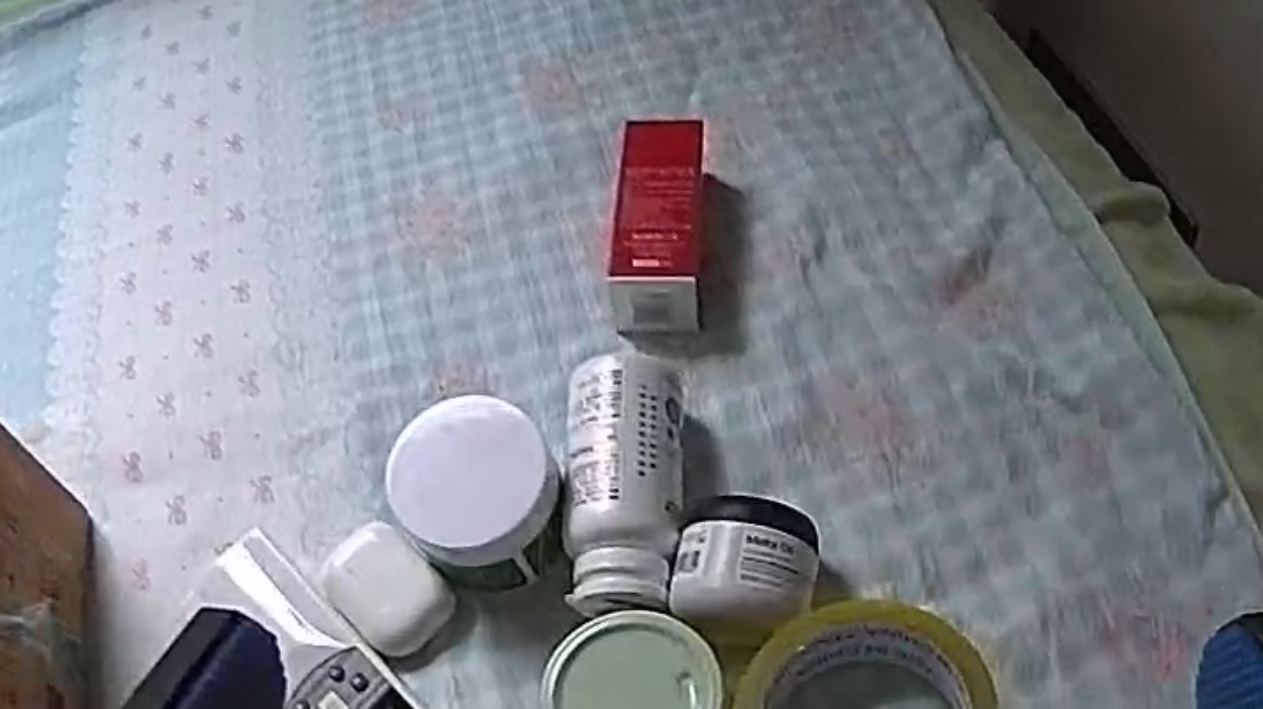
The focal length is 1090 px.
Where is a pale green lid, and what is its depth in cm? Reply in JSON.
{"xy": [639, 708], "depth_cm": 38.2}
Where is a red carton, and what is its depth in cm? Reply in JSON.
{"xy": [660, 223], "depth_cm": 51.6}
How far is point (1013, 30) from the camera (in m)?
0.952
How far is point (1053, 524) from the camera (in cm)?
44.9
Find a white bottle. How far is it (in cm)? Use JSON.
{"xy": [625, 461], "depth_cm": 43.5}
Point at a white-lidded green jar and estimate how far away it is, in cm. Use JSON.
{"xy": [475, 487], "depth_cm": 42.3}
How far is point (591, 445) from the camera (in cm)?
44.1
